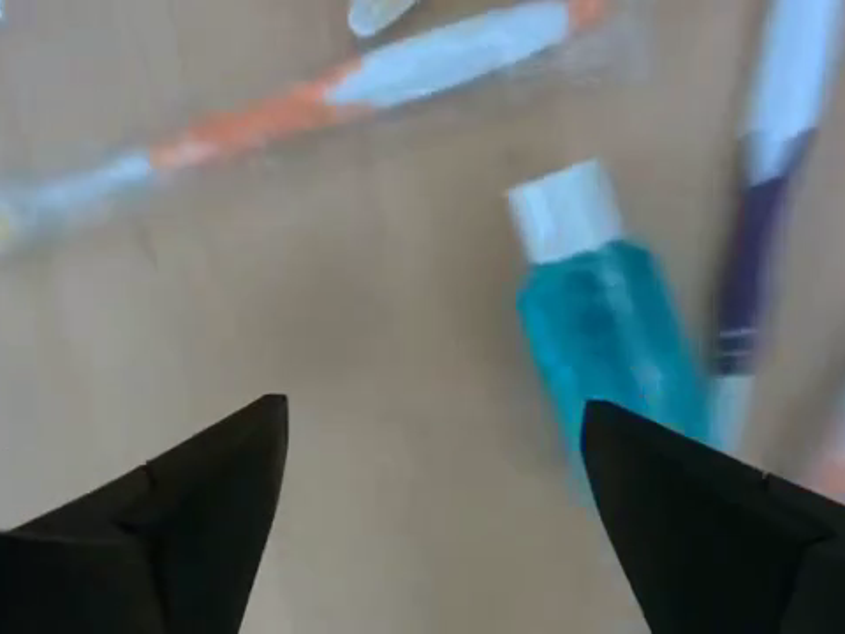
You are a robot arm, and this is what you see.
> Measured only along the gripper's pointing direction, how far away from the fingertips is the white cap @ [564, 208]?
A: 5 centimeters
B: 3 centimeters
A
> In this image, how far are the gripper's fingertips from the bottle @ [611, 351]?
A: 7 centimeters
B: 2 centimeters
C: 14 centimeters
D: 3 centimeters
A
> Which direction, left or right, aligns the end effector with the white cap @ [564, 208]?
A: right
B: left
A
> which way in the cam pic up or down so the jaws face the white cap @ [564, 208]
A: down
B: up
B
